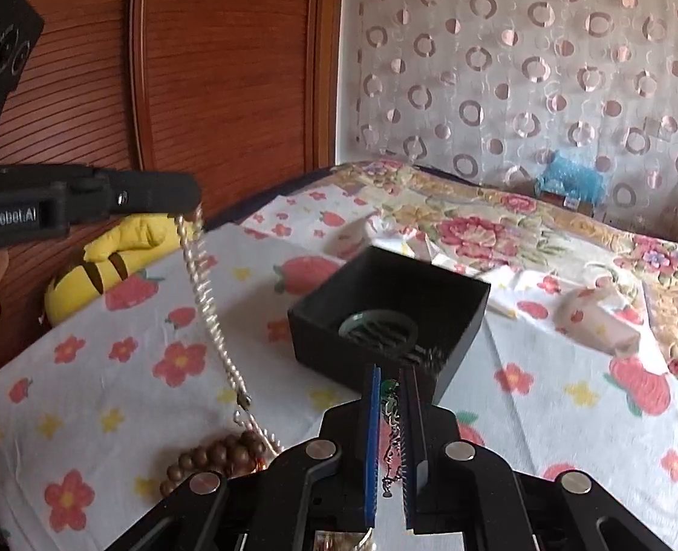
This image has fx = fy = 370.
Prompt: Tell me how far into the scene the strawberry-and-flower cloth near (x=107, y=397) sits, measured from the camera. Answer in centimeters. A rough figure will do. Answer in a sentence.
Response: From the lens, the strawberry-and-flower cloth near (x=107, y=397) is about 28 centimetres away.

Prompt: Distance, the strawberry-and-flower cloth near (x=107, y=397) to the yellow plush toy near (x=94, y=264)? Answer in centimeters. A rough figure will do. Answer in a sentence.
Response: The segment joining the strawberry-and-flower cloth near (x=107, y=397) and the yellow plush toy near (x=94, y=264) has a length of 44 centimetres.

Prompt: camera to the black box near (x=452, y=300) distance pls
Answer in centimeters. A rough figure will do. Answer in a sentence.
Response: The black box near (x=452, y=300) sits 33 centimetres from the camera.

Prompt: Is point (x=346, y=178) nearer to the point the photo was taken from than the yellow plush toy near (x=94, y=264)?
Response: no

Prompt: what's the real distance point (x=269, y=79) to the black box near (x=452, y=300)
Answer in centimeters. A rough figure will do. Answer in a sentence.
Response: Measured in 3D, the distance from point (x=269, y=79) to the black box near (x=452, y=300) is 110 centimetres.

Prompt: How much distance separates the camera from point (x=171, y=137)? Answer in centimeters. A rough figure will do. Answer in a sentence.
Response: Point (x=171, y=137) lies at roughly 91 centimetres from the camera.

